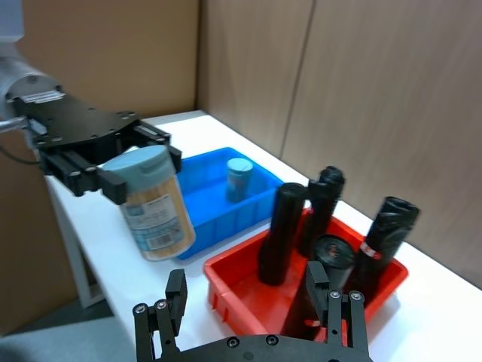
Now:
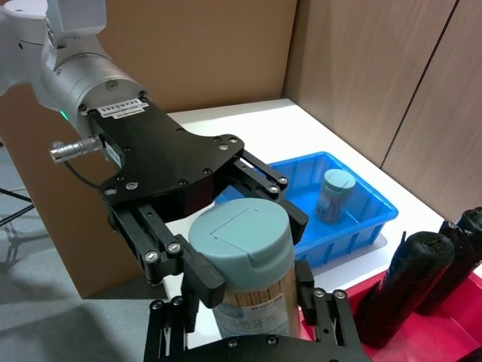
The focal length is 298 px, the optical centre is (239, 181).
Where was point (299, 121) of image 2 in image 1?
[211, 127]
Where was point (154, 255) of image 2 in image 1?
[77, 172]
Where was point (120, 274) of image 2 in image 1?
[46, 301]
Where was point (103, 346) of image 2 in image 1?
out of view
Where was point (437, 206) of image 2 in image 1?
hidden
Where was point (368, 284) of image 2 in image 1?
[262, 235]
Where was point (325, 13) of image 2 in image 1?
[221, 35]
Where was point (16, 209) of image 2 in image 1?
out of view
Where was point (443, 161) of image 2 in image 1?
[320, 146]
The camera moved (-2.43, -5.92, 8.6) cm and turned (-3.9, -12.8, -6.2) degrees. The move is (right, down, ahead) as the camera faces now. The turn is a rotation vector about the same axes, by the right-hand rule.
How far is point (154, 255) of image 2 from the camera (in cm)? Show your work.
Match in image 1: (77, 172)
Lens distortion: small
Without the rotation = (77, 172) rotated by (3.9, 12.8, 6.2) degrees = (157, 141)
Parallax in y = 141 - 255 = -114 px
Pixels from centre = 141 - 181 = -40 px
Depth = (focal length * move down - pixels from centre * move ahead) / parallax = (298 * (-5.92) - (-40) * 8.6) / (-114) = (-1764.16 - (-344)) / (-114) = -1420.16 / (-114) = 12.5 cm
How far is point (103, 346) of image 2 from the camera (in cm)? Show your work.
Match in image 1: out of view, so can't triangulate
Depth: about 93.1 cm
